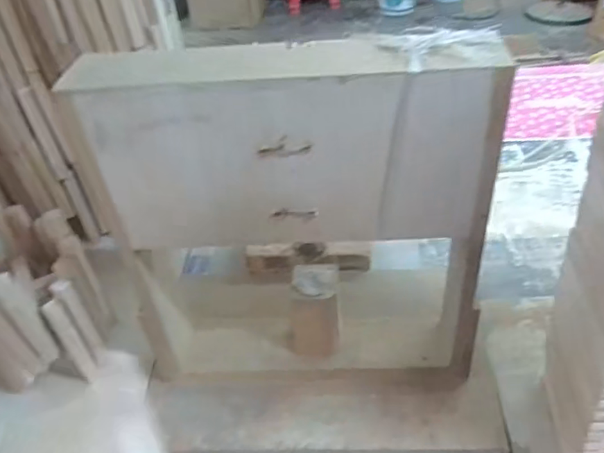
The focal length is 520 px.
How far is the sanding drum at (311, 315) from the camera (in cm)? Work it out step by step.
Opposite edges: (314, 264), (314, 356)
True span ≈ 12.4 cm
Span in pixels = 356 − 264 = 92 px
Depth = focal length × true span / span in pixels = 520 × 12.4 / 92 = 70.1 cm
